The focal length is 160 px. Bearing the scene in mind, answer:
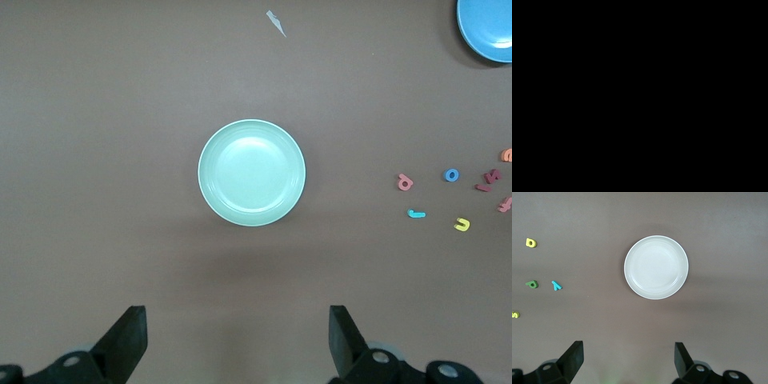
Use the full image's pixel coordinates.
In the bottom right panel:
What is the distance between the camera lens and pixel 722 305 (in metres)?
0.536

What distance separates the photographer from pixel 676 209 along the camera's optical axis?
0.453m

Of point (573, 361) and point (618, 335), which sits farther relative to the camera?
point (618, 335)

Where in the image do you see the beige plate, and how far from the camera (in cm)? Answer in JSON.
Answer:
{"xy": [656, 267], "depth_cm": 49.6}

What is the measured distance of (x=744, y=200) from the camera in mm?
449

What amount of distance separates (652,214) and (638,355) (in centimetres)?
49.5

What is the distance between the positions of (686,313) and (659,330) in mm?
114

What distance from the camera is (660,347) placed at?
1.913ft

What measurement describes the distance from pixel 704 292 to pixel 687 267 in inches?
4.65

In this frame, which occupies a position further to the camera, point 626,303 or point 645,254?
point 626,303

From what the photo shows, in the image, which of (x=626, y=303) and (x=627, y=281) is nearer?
(x=627, y=281)

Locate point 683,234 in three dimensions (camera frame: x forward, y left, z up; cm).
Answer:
(47.3, -13.4, 16.3)

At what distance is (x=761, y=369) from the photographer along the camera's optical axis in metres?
0.608

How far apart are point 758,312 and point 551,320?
28.77 inches

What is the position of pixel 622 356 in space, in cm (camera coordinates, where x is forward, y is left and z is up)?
(59.5, 6.7, -26.3)

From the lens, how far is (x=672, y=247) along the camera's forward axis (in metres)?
0.470

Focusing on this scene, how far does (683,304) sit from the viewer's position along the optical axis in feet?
1.757

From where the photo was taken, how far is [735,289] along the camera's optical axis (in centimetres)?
52.0
